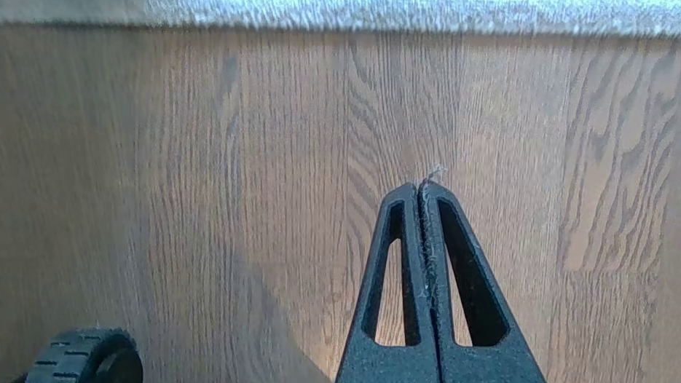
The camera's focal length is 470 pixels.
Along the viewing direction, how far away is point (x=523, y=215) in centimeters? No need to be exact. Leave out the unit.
52
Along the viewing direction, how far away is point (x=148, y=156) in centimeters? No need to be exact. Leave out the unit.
56
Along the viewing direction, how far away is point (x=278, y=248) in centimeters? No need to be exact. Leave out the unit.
56
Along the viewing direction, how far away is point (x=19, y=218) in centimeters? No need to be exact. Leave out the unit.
59
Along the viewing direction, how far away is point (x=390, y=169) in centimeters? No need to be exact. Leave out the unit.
53
